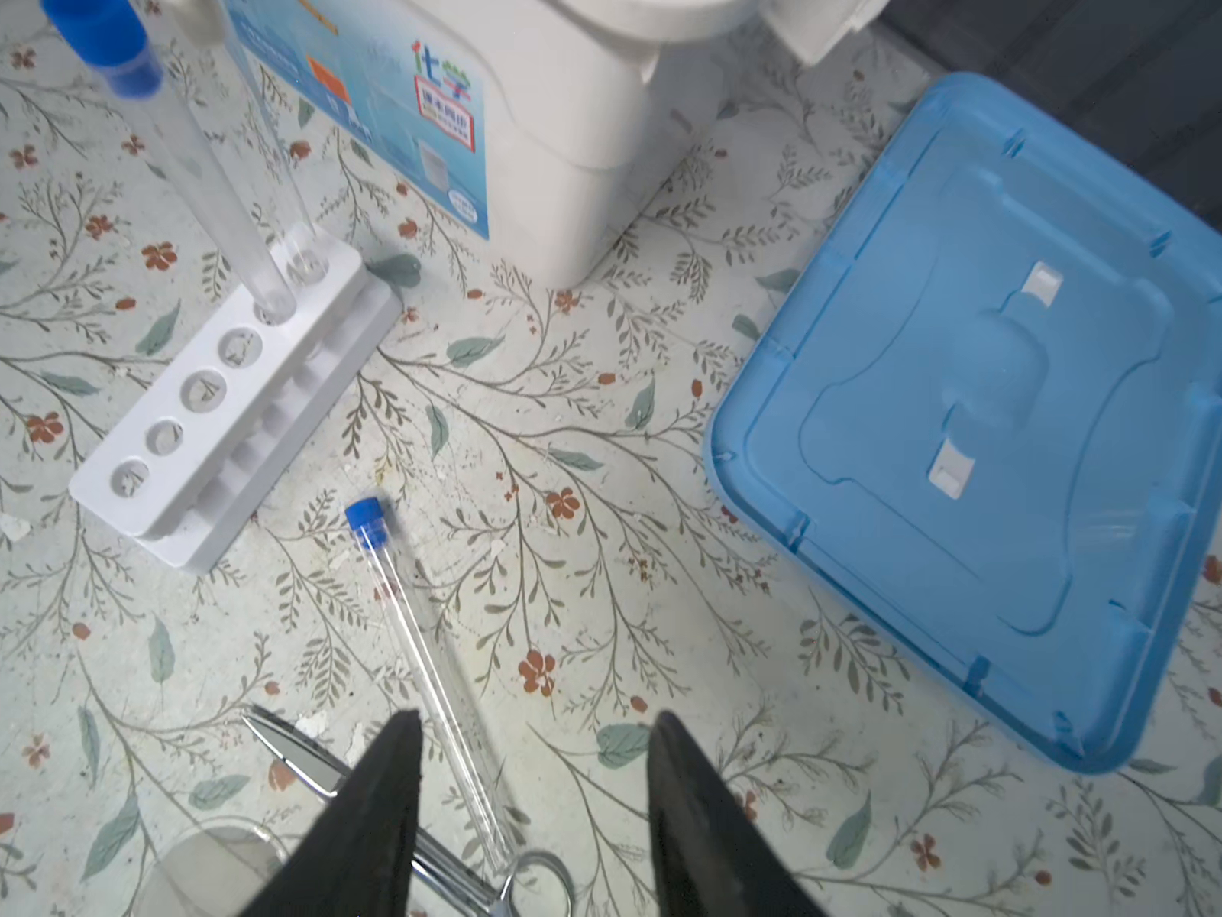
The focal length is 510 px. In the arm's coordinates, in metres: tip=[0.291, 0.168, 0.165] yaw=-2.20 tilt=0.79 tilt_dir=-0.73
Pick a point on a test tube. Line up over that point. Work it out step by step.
Test tube: at (448, 701)
Going straight down, the gripper lands at: (495, 671)
Gap right in the picture ≈ -0.021 m
Gap up in the picture ≈ -0.012 m
Picture right, in the arm's axes = (cos(yaw), sin(yaw)) = (cos(-2.20), sin(-2.20)) = (-0.589, -0.808)
Picture up, in the arm's axes = (-sin(yaw), cos(yaw)) = (0.808, -0.589)
Move = gap right · picture right + gap up · picture up = -0.021 · (-0.589, -0.808) + (-0.012) · (0.808, -0.589) = (0.003, 0.024) m
Target = tip + move = (0.291, 0.168) + (0.003, 0.024) = (0.294, 0.192) m
Length of the move = √(0.003² + 0.024²) = 0.024 m
Lined up to begin with (within 0.02 m)? 0.024 ≥ 0.02, so no
